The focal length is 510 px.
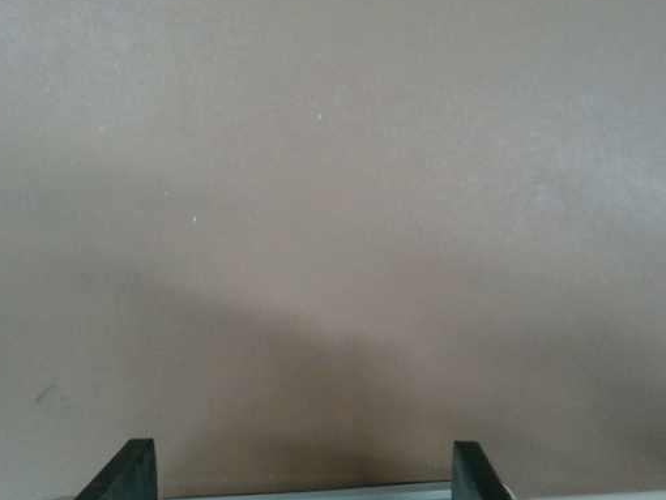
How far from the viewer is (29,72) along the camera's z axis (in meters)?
0.338

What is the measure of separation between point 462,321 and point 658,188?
160 millimetres

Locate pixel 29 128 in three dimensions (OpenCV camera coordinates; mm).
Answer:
(-203, -81, 343)

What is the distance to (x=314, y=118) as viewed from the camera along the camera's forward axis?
0.340 m

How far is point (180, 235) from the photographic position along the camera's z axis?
0.351m

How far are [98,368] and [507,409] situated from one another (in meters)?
0.302

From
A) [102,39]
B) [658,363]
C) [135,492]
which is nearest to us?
[135,492]

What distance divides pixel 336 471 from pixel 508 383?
0.145m

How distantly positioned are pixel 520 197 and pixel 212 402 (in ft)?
0.863

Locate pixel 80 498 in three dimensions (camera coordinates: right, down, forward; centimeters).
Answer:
(-5.9, 5.8, 11.5)

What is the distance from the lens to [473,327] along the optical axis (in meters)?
0.358

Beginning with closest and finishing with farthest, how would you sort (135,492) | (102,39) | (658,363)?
(135,492)
(102,39)
(658,363)

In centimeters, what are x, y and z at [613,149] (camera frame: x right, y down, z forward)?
(18.8, -6.7, 34.0)

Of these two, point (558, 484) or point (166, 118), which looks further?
point (558, 484)

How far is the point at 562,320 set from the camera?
14.05 inches

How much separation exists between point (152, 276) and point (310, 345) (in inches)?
4.78

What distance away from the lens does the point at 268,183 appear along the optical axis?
0.346m

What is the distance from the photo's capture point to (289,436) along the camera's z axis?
371mm

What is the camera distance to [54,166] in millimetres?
346

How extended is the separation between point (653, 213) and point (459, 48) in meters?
0.174

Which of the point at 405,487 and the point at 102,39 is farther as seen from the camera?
the point at 405,487

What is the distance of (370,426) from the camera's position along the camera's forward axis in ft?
1.211

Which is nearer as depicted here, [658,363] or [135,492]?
[135,492]
